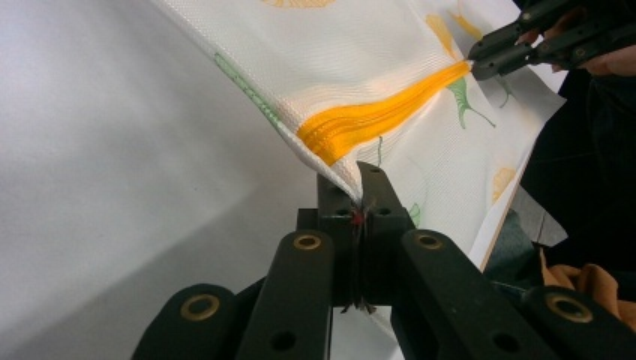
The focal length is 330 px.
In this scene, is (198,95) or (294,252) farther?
(198,95)

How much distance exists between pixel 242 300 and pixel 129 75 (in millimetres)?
106

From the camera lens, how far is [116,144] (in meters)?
0.111

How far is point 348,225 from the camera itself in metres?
0.083

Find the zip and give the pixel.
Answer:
(375, 119)

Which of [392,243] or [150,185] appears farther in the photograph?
[150,185]

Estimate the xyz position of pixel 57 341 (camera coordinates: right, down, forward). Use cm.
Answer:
(-6.7, 4.2, 8.3)

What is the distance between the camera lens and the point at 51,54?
0.112m

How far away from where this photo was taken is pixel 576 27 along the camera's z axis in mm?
245

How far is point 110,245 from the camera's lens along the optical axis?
0.321ft

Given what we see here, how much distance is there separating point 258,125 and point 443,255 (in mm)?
105

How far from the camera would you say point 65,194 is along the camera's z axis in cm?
9.7

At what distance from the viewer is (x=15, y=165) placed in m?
0.094

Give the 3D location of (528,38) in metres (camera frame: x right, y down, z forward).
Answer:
(0.182, -0.121, 0.276)

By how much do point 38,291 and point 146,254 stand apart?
0.088 ft

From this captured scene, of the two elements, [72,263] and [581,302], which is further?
[72,263]

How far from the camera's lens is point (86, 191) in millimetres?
100
